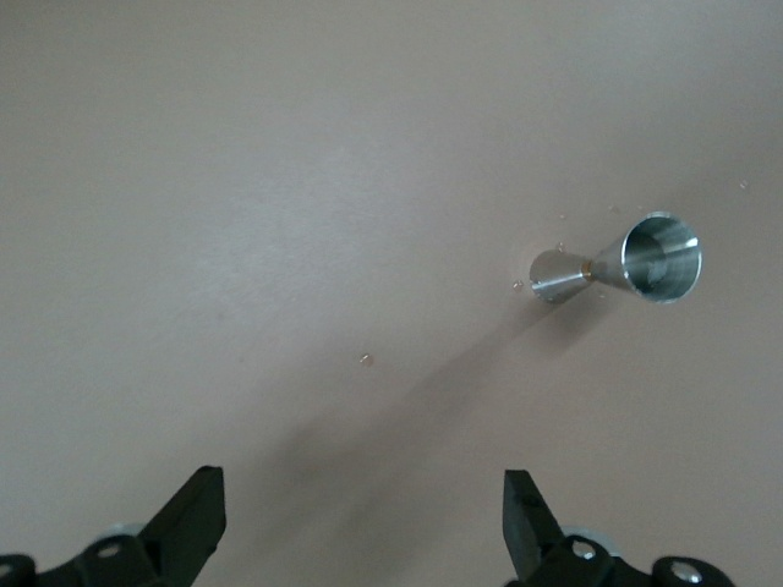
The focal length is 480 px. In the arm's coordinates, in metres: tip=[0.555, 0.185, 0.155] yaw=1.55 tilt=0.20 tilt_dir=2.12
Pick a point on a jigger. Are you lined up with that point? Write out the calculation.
Jigger: at (618, 263)
Where the gripper would land: (342, 394)
Offset right in the image: about 0.142 m
Offset up in the image: about 0.080 m
Image right, in the arm's axes = (cos(yaw), sin(yaw)) = (cos(1.55), sin(1.55)) = (0.021, 1.000)
Image up, in the arm's axes = (-sin(yaw), cos(yaw)) = (-1.000, 0.021)
Move = offset right * image right + offset up * image up = 0.142 * (0.021, 1.000) + 0.080 * (-1.000, 0.021) = (-0.077, 0.144) m
New position = tip + move = (0.555, 0.185) + (-0.077, 0.144) = (0.478, 0.329) m
Length of the move = sqrt((-0.077)^2 + 0.144^2) = 0.163 m
Lined up (within 0.02 m)? 0.163 >= 0.02, so no
